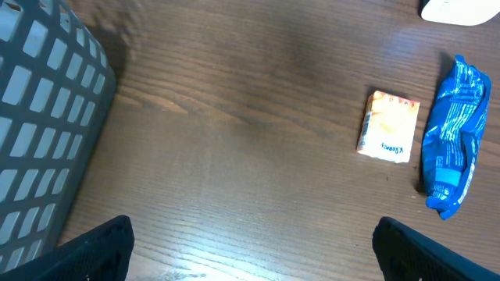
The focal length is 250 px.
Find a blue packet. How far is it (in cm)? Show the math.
Location: (457, 119)
Edges: (436, 209), (469, 65)
Size in the image = √((469 - 436)² + (209 - 65)²) = 148 px
Physical size ≈ 17.4 cm
Depth = focal length × physical size / size in the image = 250 × 17.4 / 148 = 29.4 cm
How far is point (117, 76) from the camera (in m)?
0.331
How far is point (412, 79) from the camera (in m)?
0.332
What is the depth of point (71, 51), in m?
0.216
